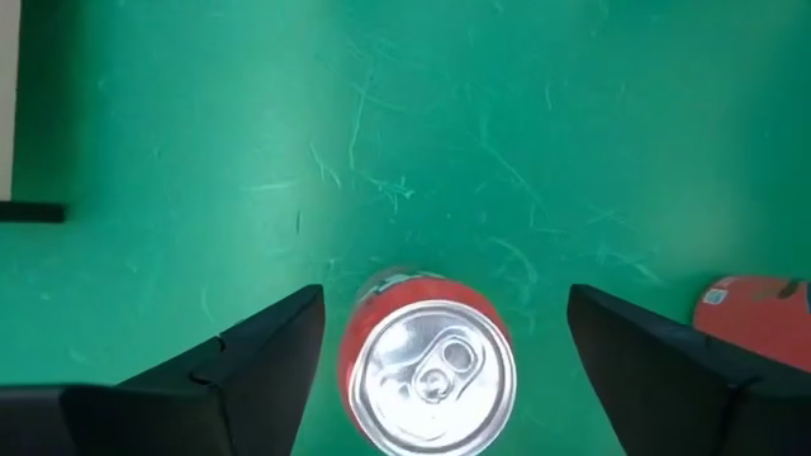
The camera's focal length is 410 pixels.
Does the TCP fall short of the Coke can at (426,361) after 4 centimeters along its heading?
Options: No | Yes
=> No
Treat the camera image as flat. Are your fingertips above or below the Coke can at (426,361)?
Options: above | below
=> above
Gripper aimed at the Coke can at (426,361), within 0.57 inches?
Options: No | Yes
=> No
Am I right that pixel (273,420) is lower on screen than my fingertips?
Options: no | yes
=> yes
